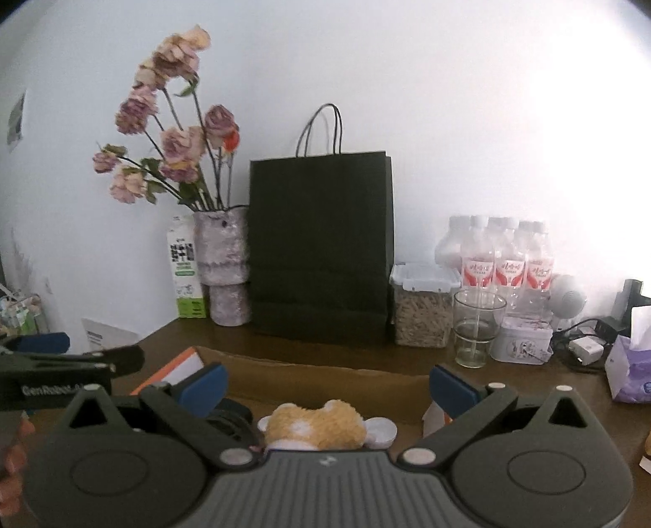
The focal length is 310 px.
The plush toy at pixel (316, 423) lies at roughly 27 cm from the camera.
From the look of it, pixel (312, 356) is 51 cm from the camera.
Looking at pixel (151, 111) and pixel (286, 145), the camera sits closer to pixel (151, 111).
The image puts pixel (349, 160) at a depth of 48 cm.
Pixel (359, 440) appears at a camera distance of 27 cm.
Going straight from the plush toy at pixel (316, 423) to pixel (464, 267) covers 38 cm.
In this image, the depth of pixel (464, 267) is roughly 51 cm.
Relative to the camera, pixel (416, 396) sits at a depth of 32 cm.
